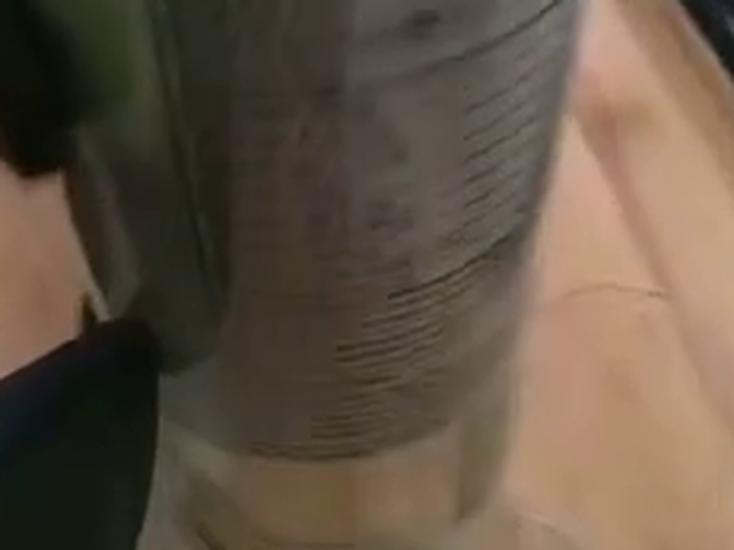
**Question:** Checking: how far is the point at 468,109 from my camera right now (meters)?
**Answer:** around 0.091 meters

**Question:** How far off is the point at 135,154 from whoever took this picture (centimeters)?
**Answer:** around 9.1 centimeters

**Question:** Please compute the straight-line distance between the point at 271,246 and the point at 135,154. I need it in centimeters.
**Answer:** around 1.5 centimeters

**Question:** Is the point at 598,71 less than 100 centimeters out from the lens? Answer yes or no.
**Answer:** yes

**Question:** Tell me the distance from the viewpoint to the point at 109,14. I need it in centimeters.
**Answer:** around 7.9 centimeters

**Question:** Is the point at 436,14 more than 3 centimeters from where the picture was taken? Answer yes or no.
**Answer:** yes

